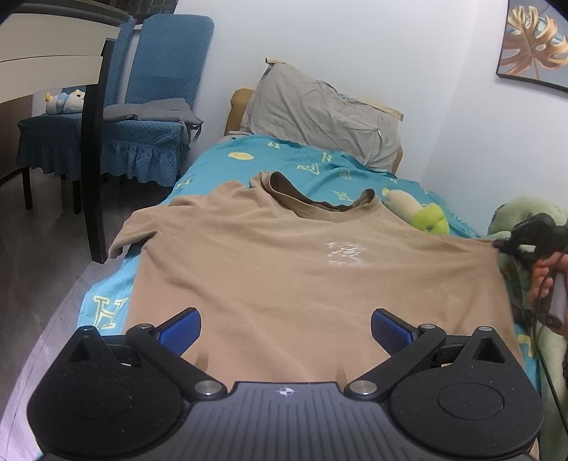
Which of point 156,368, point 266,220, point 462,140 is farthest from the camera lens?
point 462,140

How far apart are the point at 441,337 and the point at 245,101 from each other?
115.5 cm

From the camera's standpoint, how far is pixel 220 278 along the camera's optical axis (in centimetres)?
26.8

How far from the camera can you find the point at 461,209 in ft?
3.499

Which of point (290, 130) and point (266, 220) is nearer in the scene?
point (266, 220)

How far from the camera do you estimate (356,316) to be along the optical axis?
0.279 meters

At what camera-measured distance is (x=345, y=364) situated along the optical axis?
0.225 m

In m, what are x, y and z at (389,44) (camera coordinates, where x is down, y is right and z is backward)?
(-1.007, 0.513, -0.963)

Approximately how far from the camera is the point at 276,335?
233mm

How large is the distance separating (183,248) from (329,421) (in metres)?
0.265

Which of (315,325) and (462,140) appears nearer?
(315,325)

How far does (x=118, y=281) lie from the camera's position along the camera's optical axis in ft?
0.789

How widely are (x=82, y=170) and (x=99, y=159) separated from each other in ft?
0.208

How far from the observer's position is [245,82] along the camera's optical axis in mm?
1073

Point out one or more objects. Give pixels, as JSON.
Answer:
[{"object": "chair seat", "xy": [59, 123]}]

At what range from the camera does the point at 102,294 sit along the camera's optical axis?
0.222m

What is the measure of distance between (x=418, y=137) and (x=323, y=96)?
62.1 cm

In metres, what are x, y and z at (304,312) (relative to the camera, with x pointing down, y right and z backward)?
(0.070, 0.018, -0.267)
